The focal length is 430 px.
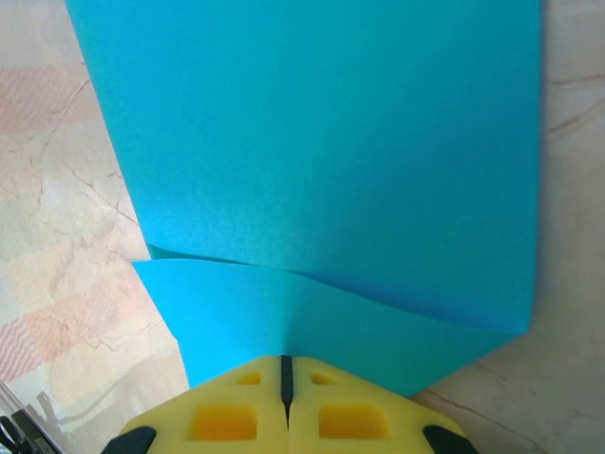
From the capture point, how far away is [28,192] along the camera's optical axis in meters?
0.175

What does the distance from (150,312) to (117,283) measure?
20 mm

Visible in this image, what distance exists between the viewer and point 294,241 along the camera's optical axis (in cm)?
8.0

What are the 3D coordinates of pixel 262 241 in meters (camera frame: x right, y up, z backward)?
(-0.008, -0.003, -0.086)

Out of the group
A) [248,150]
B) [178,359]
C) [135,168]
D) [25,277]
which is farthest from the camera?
[25,277]

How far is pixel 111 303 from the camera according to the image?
155 mm

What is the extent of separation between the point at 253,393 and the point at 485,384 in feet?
0.122

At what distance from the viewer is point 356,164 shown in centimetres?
6.6

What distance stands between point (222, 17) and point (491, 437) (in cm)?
8.2

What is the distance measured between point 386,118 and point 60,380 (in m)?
0.277

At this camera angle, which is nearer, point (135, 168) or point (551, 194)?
point (551, 194)

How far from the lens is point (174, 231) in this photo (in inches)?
4.17

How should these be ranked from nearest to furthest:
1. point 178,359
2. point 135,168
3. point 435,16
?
point 435,16
point 135,168
point 178,359

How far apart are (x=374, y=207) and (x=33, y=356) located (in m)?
0.312

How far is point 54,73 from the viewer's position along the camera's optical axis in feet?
0.399

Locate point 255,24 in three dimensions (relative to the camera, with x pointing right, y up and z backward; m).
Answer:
(-0.008, 0.033, -0.068)

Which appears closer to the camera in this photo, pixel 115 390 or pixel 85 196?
pixel 85 196

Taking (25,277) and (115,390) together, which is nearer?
(115,390)

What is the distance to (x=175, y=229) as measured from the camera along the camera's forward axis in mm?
105

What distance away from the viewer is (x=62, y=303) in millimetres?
198

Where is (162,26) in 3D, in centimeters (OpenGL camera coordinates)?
(-2.8, 4.0, -8.2)

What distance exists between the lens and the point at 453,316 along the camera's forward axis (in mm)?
64

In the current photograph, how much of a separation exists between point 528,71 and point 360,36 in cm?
2.2
